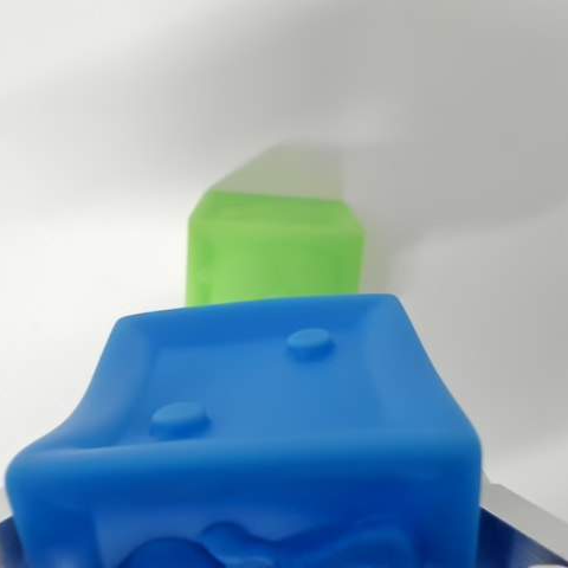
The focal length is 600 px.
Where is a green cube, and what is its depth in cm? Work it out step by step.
Pixel: (258, 247)
Edge pixels: (188, 247), (361, 247)
Apparent span = 361 - 188 = 173 px
Physical span ≈ 5.2 cm
Depth = focal length · physical span / apparent span = 600 · 5.2 / 173 = 18.0 cm
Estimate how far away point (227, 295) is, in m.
0.184
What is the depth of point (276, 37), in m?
0.210
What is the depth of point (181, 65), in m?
0.213
